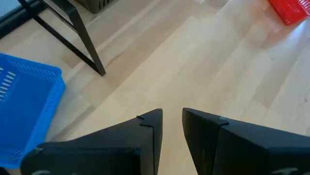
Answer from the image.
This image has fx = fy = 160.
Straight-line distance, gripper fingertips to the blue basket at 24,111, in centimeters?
29.8 centimeters
